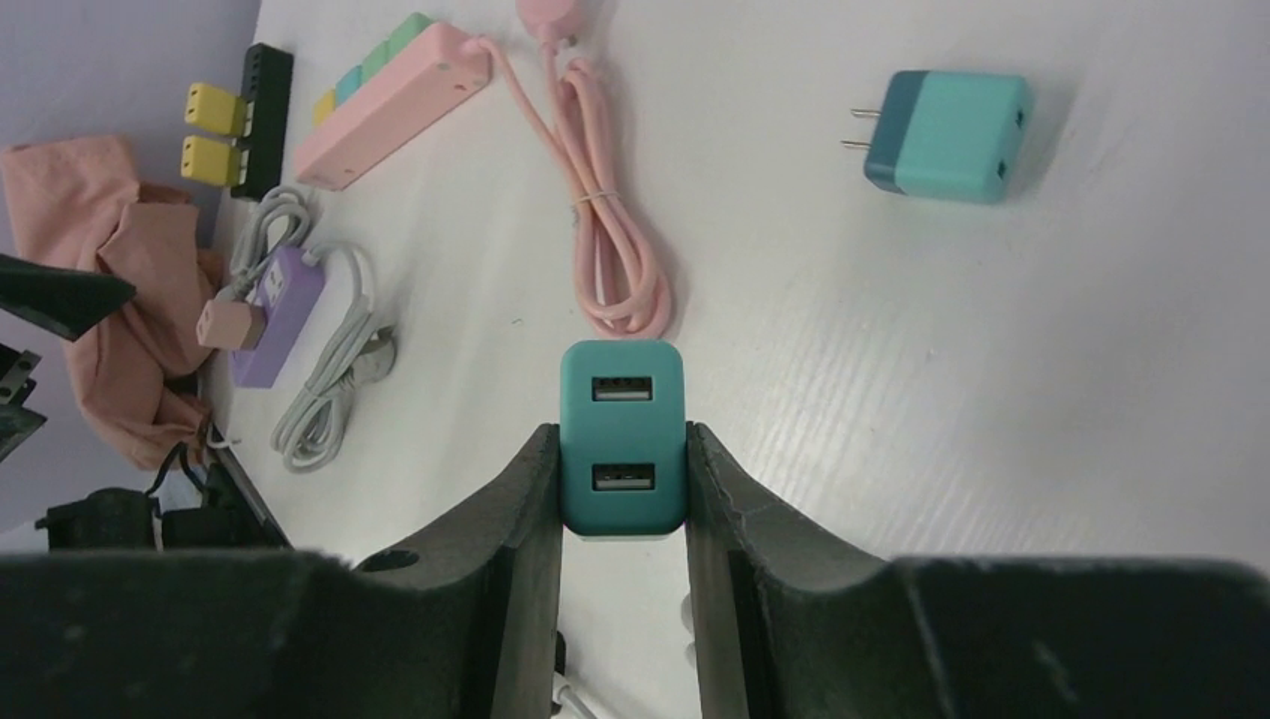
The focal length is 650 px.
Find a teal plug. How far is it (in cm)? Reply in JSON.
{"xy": [623, 420], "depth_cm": 12.8}
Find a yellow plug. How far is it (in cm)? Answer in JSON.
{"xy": [213, 105], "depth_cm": 63.3}
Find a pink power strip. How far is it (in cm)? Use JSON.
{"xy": [435, 75], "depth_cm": 42.6}
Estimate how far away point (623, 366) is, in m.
0.13
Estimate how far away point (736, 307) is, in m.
0.31
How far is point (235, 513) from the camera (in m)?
0.67
